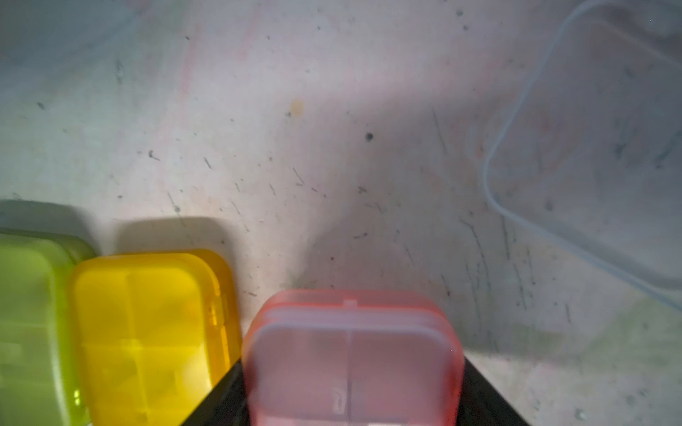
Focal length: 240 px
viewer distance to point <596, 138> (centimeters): 8.9
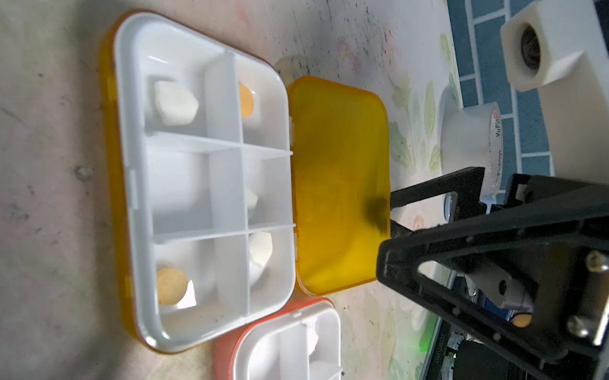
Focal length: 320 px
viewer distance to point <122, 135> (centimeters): 8.9
